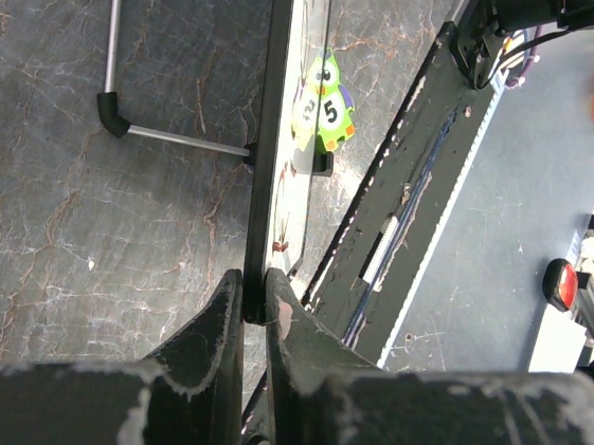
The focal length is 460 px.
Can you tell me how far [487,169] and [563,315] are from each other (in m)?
0.303

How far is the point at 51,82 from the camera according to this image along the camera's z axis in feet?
0.747

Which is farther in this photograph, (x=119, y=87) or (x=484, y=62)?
(x=484, y=62)

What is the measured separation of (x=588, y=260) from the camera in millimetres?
801

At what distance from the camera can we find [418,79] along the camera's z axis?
451 millimetres

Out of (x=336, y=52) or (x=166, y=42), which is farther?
(x=336, y=52)

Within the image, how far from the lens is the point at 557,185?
0.703 m

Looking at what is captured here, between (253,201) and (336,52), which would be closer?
(253,201)

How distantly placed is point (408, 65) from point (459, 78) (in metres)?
0.088

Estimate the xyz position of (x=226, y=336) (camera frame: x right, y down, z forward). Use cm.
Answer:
(-1.4, 2.3, 9.0)

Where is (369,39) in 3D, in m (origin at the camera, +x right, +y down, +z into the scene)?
(0.060, -0.156, 0.394)

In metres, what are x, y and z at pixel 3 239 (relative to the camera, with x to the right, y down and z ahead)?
(-0.148, 0.009, 0.218)

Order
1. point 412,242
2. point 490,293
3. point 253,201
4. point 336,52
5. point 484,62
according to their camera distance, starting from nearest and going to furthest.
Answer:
point 253,201
point 336,52
point 412,242
point 484,62
point 490,293

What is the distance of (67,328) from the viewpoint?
243 millimetres

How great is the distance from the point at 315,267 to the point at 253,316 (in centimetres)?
27.3

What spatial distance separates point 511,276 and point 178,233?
1.619 ft

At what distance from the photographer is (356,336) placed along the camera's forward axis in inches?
16.05

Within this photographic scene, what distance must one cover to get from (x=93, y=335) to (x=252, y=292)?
0.583ft

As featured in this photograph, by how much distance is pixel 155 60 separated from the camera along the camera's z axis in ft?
0.870

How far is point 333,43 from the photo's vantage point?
0.365 m

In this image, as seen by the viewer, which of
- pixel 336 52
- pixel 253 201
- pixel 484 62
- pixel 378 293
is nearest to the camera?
pixel 253 201

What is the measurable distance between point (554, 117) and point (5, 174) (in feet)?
2.282

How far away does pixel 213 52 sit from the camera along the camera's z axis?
0.958 feet
